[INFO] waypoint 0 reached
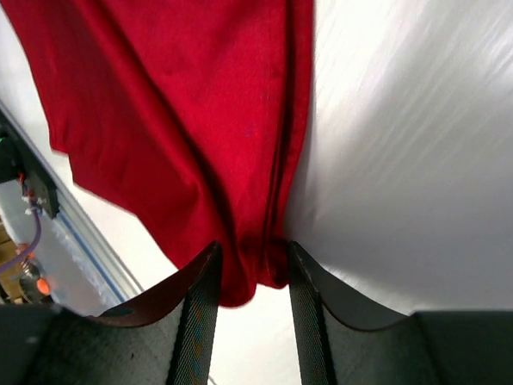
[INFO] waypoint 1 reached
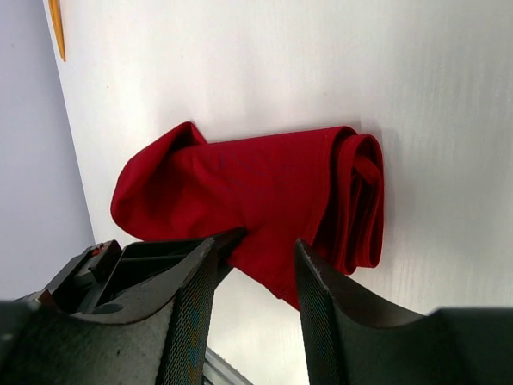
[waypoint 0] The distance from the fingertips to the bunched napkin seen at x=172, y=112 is 7.8cm.
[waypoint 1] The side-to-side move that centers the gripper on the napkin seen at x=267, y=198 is 0.7cm right.
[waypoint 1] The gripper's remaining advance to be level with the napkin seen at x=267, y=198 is 5.7cm.
